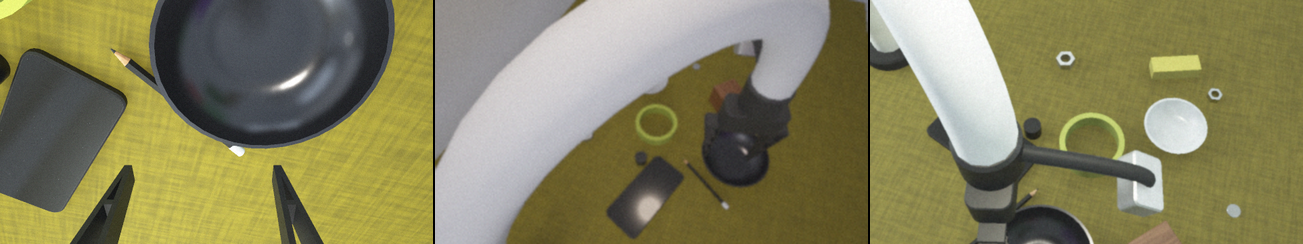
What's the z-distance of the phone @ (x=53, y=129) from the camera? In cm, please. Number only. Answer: 26.4
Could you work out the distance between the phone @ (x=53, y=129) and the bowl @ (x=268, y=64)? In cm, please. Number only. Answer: 17.1
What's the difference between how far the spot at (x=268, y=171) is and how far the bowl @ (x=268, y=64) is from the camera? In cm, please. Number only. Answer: 6.6
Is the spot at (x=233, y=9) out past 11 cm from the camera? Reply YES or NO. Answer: YES
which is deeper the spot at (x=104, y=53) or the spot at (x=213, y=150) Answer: spot at (x=213, y=150)
